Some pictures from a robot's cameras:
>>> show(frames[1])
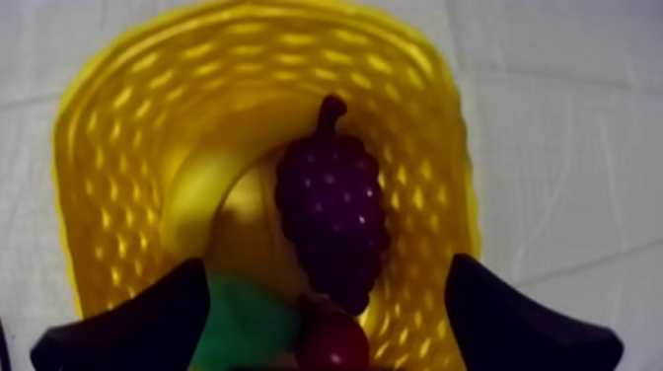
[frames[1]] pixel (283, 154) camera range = 226mm.
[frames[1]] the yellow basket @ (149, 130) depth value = 179mm.
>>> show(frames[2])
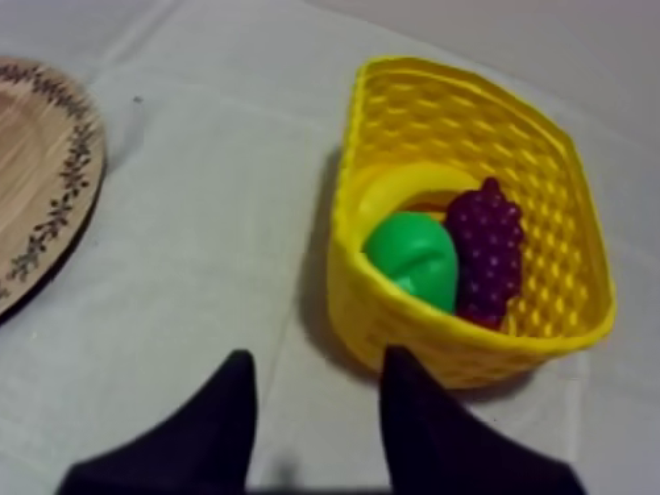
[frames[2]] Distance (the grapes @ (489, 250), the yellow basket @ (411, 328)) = 130mm.
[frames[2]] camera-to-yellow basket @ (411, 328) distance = 244mm.
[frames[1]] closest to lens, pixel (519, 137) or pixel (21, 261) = Pixel (21, 261).
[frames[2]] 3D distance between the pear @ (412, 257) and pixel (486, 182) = 114mm.
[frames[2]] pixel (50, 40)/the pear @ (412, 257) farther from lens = Pixel (50, 40).
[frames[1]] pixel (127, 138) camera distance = 164mm.
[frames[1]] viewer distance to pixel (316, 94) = 216mm.
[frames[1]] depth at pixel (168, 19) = 139mm.
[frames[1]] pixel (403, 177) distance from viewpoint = 206mm.
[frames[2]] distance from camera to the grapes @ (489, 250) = 346mm.
